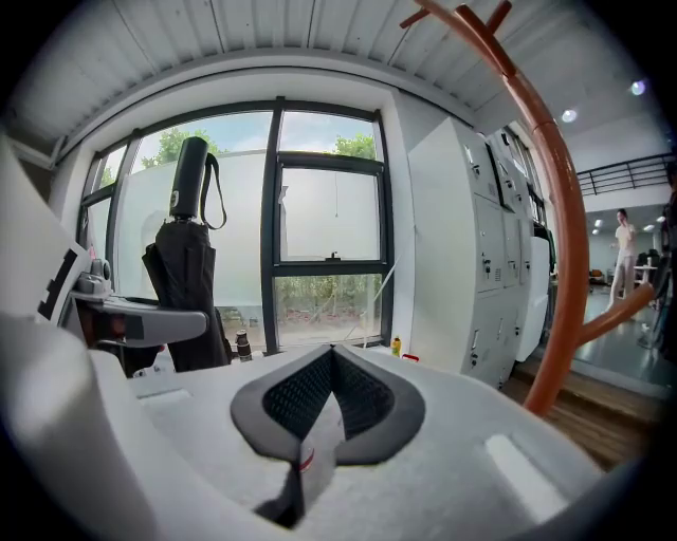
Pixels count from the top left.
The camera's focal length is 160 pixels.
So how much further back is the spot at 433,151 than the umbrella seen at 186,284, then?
58.0 centimetres
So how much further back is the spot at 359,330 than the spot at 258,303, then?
22.4 centimetres
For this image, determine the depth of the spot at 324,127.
113.2 centimetres
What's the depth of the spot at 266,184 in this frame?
99.5 centimetres
